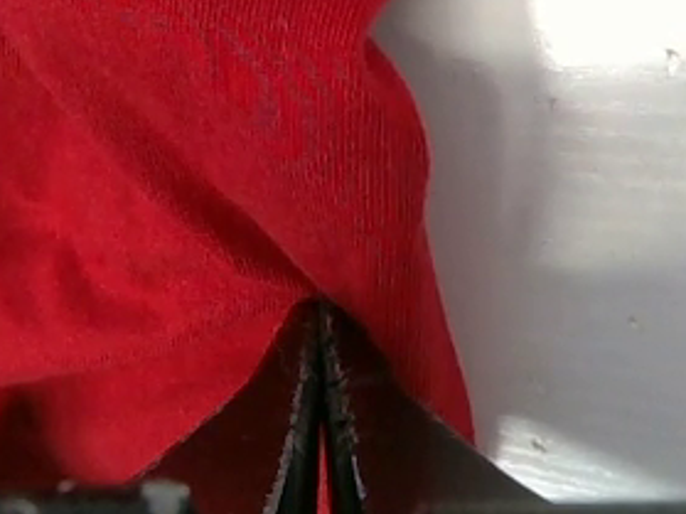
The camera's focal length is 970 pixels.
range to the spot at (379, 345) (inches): 5
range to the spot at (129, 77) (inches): 5
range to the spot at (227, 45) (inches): 5
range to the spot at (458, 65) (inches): 5
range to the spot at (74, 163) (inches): 6
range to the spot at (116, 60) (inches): 5
